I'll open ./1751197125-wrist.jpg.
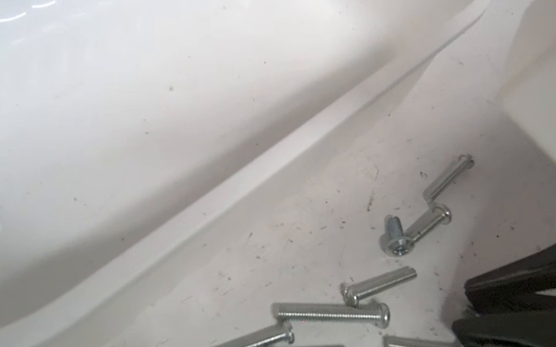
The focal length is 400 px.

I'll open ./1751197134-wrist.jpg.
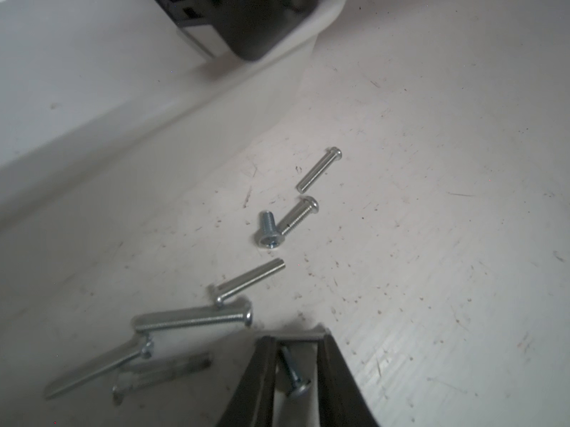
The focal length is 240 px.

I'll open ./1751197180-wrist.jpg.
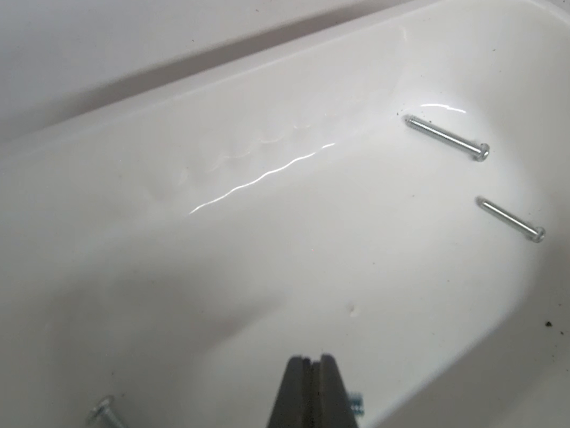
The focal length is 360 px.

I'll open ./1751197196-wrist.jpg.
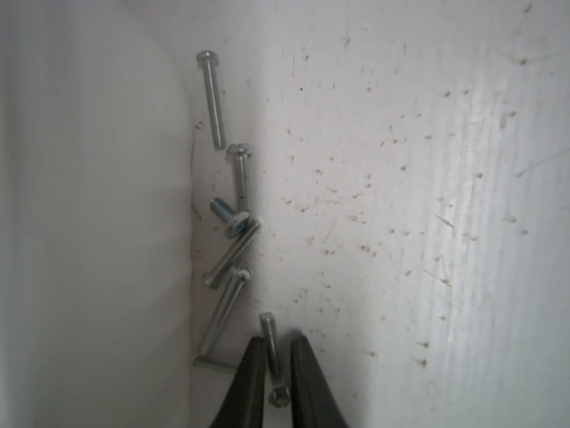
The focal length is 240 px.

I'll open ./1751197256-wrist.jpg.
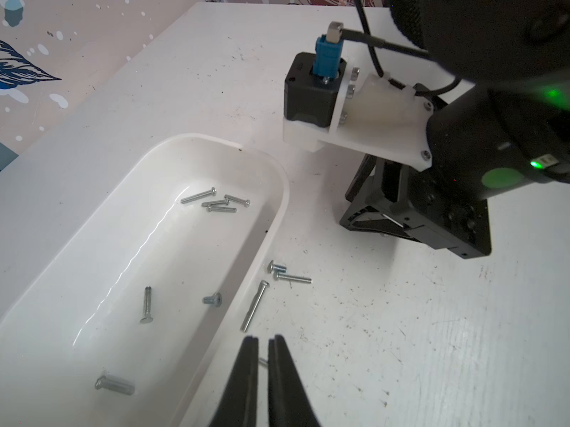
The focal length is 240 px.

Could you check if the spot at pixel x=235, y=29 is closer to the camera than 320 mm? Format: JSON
{"result": false}
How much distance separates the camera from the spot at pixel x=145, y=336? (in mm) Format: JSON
{"result_mm": 211}
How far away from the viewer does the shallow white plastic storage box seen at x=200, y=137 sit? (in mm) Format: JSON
{"result_mm": 240}
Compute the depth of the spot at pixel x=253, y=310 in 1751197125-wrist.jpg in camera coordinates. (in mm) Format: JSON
{"result_mm": 147}
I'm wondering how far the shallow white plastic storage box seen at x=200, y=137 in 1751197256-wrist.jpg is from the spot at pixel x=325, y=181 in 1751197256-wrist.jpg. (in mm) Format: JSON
{"result_mm": 144}
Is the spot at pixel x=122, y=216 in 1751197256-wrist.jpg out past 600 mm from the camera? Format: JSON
{"result": false}
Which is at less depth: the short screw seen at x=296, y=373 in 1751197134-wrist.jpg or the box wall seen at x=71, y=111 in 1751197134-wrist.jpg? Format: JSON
{"result": "short screw"}
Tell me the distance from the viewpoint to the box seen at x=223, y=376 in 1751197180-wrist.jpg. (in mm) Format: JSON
{"result_mm": 147}
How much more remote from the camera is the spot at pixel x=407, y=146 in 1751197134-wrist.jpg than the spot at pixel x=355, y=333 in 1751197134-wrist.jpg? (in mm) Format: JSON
{"result_mm": 42}
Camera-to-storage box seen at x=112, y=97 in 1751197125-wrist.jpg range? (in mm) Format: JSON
{"result_mm": 184}
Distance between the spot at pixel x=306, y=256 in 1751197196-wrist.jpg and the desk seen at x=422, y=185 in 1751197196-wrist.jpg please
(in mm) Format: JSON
{"result_mm": 47}
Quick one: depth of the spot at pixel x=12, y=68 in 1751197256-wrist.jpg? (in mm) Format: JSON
{"result_mm": 342}
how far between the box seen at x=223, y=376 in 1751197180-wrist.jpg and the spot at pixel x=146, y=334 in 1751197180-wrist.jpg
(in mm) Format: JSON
{"result_mm": 32}
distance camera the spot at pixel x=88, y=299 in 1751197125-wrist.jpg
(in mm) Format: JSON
{"result_mm": 83}
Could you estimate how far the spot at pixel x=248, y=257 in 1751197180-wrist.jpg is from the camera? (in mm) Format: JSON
{"result_mm": 157}
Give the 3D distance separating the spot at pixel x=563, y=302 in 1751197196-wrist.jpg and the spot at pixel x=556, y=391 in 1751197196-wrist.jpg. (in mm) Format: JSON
{"result_mm": 29}
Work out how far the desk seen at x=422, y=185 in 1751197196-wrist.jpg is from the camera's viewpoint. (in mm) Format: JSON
{"result_mm": 84}
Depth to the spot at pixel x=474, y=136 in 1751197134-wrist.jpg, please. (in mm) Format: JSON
{"result_mm": 165}
